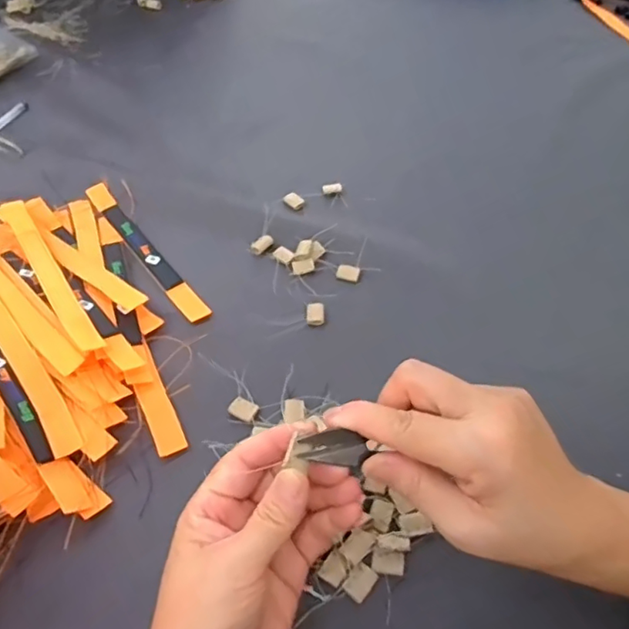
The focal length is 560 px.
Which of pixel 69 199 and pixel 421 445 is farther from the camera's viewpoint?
pixel 69 199

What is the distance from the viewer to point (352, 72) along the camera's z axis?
77.8 cm

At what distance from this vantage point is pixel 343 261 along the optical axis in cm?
51.3

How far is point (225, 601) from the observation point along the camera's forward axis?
0.244m

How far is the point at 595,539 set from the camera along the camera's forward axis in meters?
0.260

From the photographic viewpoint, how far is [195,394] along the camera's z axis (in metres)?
0.427

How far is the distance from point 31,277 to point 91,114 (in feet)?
0.874

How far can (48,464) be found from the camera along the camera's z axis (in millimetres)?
378

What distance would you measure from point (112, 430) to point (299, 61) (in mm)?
576

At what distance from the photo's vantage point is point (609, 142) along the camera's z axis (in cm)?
72.3

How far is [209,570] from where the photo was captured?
0.253 metres

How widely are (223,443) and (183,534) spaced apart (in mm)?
125

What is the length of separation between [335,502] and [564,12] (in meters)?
0.858

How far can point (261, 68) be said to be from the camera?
74.9cm

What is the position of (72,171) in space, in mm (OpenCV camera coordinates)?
(-258, -153, 595)

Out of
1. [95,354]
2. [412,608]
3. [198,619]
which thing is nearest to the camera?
[198,619]

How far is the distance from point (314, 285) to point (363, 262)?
5.1 cm

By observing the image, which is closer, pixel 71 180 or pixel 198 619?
pixel 198 619

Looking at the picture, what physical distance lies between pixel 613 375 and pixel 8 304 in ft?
2.270

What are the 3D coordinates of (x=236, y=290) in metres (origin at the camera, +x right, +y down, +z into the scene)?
(-0.070, -0.022, 0.495)

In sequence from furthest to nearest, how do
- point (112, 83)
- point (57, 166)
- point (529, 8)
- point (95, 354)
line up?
point (529, 8)
point (112, 83)
point (57, 166)
point (95, 354)

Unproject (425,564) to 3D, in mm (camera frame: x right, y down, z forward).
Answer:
(67, 152, 339)

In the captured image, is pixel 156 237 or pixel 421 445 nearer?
pixel 421 445
